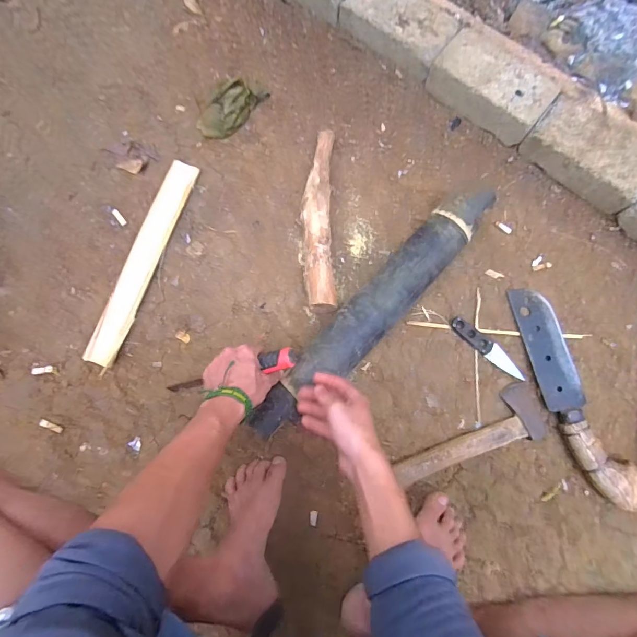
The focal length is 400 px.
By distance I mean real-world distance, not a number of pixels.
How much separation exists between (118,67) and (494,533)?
3.595 ft

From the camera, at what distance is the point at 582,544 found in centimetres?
63.0

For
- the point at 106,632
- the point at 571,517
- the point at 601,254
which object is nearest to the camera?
the point at 106,632

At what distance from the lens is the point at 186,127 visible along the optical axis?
30.86 inches

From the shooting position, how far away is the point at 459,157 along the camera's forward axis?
0.757 meters

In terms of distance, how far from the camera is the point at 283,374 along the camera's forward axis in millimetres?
617

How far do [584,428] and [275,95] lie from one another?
809 mm

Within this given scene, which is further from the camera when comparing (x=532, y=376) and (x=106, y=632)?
(x=532, y=376)

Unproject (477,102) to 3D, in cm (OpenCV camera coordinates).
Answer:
(28.7, -38.9, 72.1)

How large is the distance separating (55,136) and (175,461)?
0.733 meters

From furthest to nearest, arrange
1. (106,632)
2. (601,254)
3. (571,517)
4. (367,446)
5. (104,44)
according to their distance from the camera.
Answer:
(104,44)
(601,254)
(571,517)
(367,446)
(106,632)

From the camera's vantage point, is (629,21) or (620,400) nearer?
(620,400)

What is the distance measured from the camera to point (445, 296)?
27.88 inches

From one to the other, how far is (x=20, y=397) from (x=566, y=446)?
3.014 ft

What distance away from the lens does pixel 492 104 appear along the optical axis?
0.707 metres

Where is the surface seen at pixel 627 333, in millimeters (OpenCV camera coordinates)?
(531, 26, 688)

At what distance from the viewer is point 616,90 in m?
0.718

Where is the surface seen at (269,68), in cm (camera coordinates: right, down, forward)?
(-10.0, -50.4, 80.8)

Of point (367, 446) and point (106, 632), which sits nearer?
point (106, 632)

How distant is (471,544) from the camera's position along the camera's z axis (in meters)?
0.628

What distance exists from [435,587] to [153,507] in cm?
26.0

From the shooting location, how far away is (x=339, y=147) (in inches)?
30.59

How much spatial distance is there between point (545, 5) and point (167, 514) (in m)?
1.043
